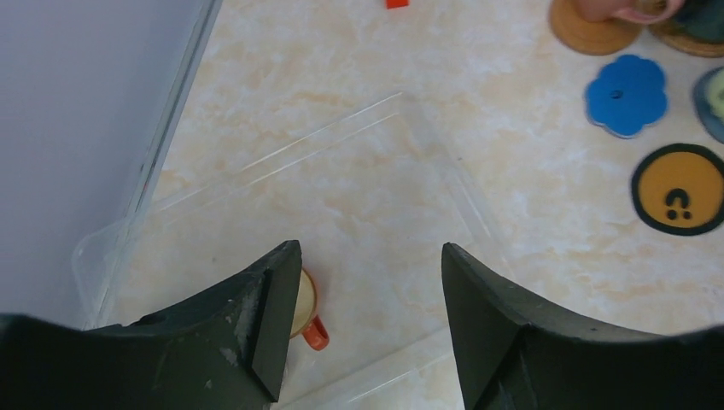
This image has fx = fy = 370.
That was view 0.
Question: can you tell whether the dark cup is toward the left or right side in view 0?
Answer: right

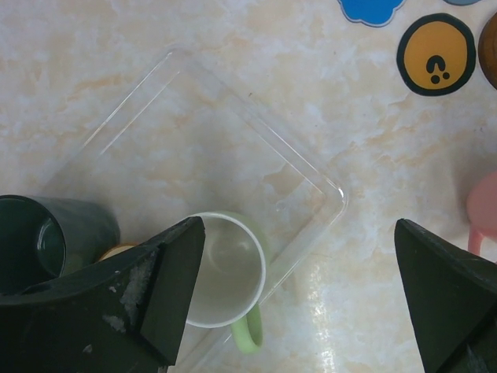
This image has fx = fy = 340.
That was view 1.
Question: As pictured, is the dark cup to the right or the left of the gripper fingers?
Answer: left

